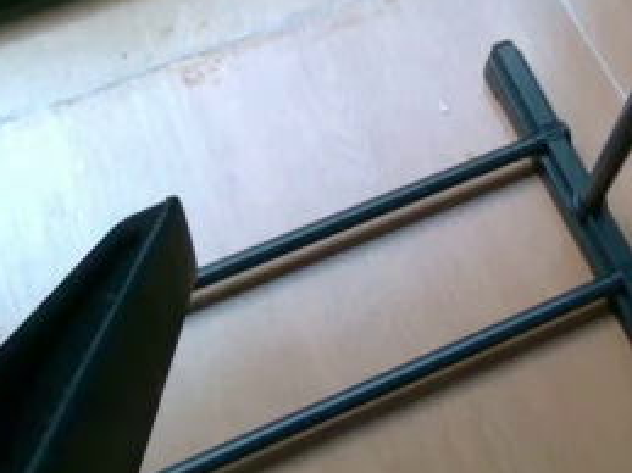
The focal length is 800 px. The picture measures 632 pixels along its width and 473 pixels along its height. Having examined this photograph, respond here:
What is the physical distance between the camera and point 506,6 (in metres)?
0.791

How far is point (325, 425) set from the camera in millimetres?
653

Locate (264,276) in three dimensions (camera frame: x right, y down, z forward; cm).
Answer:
(-4.2, 3.5, 70.6)

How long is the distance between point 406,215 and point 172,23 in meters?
0.309

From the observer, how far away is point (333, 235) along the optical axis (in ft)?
2.298

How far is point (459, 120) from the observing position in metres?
0.745

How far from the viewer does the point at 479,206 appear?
2.331ft

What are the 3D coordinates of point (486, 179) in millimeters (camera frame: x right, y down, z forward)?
(157, -53, 718)

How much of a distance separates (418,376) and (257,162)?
25.0 centimetres

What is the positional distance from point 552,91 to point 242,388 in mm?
399

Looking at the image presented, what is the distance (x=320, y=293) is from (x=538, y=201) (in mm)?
213

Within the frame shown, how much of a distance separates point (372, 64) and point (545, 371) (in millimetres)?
337

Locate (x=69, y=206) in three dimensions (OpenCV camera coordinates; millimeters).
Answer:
(-217, -27, 754)

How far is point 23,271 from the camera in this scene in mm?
736

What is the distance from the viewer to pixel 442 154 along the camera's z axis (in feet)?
2.408

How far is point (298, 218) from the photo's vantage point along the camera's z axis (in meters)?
0.725

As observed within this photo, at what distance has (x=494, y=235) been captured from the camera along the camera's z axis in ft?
2.299

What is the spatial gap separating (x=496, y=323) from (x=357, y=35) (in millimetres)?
318
